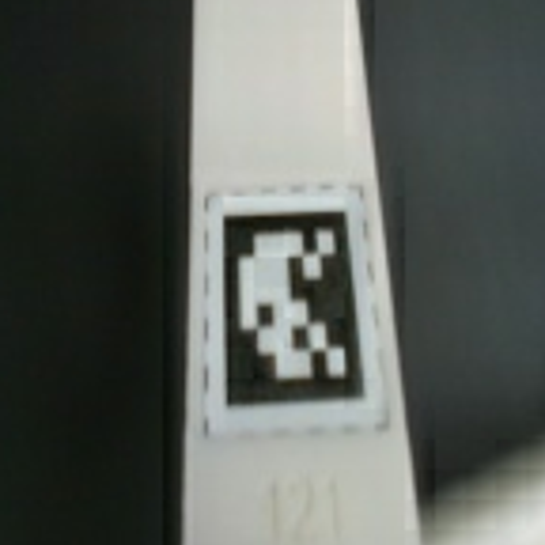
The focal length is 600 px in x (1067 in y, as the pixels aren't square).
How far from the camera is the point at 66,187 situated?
0.195 metres

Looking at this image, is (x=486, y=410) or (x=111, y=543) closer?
(x=111, y=543)

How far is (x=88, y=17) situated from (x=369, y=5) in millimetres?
97

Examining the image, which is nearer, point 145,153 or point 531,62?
point 145,153

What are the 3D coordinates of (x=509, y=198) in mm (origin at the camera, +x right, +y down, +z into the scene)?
(85, -15, 218)

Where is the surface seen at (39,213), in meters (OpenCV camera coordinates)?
(-0.076, -0.011, 0.194)

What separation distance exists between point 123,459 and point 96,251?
39 millimetres

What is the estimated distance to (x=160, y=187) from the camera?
20.1cm

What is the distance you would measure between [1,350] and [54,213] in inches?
1.16

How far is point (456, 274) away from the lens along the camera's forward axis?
0.213 metres

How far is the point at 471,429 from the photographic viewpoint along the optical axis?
0.208 metres

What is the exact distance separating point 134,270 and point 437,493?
0.363 feet

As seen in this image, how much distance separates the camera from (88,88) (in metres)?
0.200

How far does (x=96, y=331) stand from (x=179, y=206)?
1.41 inches

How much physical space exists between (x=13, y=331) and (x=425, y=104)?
146 millimetres

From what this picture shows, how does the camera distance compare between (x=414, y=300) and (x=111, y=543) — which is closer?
(x=111, y=543)

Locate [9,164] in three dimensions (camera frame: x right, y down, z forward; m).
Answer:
(-0.086, -0.020, 0.194)

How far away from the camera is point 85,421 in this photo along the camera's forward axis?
0.190 metres

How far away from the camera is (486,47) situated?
0.220 meters

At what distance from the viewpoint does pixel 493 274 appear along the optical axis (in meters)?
0.215

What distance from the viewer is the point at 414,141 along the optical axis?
21.4 centimetres
